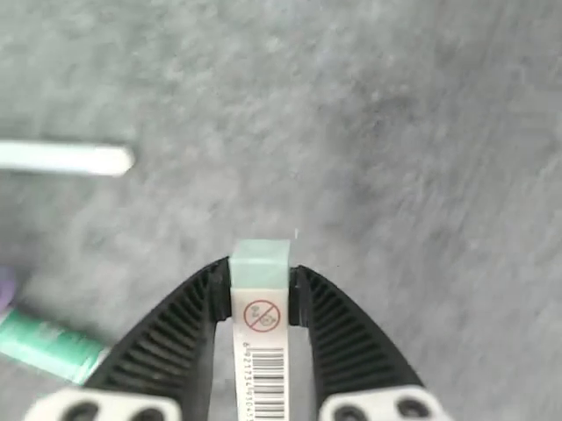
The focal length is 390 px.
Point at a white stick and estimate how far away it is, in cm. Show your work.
Pixel: (20, 155)
Endpoints: (65, 172), (67, 144)
Size in the image = √((67 - 65)² + (172 - 144)²) = 28 px
True size ≈ 1.3 cm
Depth = focal length · true size / size in the image = 390 · 1.3 / 28 = 18.1 cm
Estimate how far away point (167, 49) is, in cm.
17.4
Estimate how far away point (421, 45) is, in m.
0.179
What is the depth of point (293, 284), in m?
0.121
